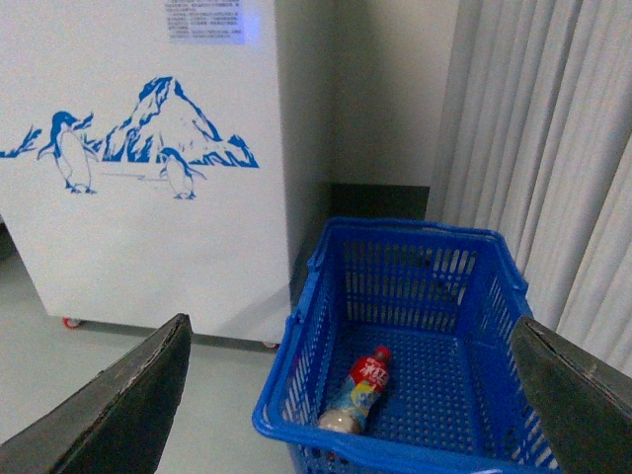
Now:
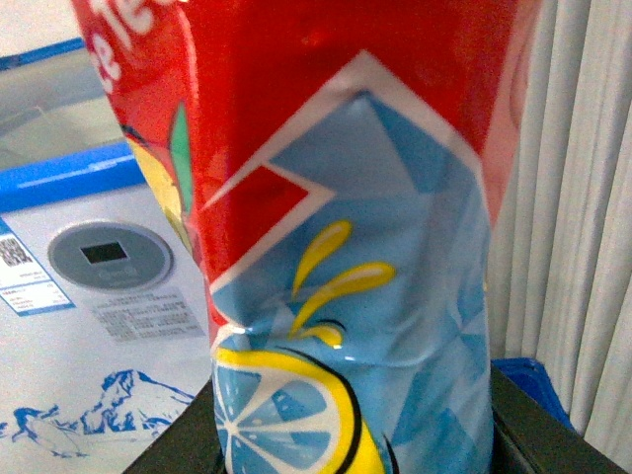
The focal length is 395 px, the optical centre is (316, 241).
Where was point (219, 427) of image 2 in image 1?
moved
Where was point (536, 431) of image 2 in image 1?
on the gripper
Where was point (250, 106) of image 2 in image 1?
out of view
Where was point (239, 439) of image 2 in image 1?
moved
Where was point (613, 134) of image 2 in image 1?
out of view
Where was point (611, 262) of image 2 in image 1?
out of view
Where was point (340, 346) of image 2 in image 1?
out of view
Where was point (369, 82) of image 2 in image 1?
out of view
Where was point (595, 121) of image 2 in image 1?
out of view
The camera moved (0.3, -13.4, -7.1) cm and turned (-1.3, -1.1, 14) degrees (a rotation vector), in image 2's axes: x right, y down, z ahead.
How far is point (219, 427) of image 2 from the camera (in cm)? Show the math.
In image 1: it moved, so can't triangulate
Depth by eye ≈ 6.5 cm
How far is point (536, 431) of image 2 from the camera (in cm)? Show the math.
In image 1: it moves with the camera, so can't triangulate
Depth by eye ≈ 6.5 cm
